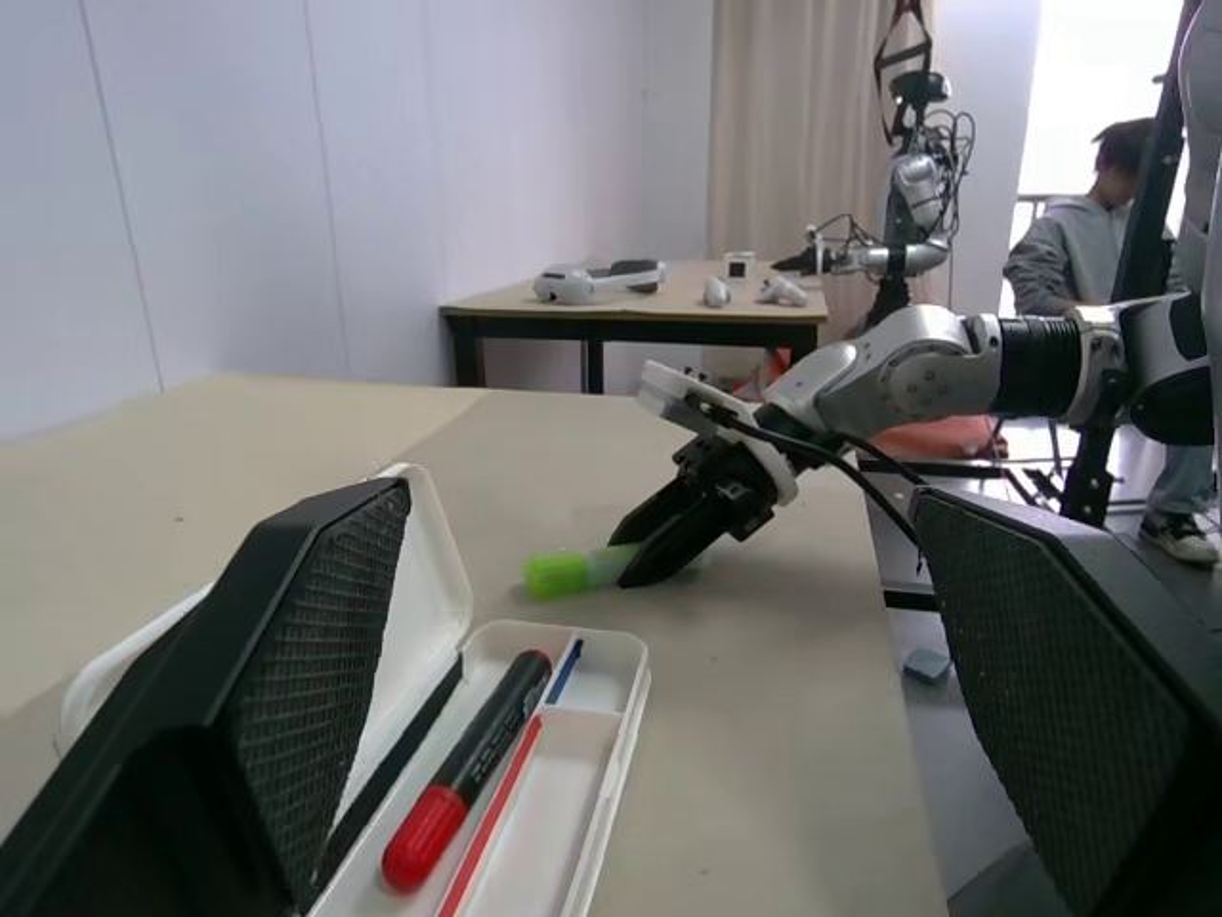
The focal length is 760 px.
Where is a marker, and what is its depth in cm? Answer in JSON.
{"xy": [434, 820], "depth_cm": 25.1}
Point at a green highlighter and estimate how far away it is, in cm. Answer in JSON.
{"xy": [558, 574], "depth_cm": 41.0}
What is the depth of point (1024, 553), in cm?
7.6
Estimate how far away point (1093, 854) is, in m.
0.066
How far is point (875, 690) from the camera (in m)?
0.331
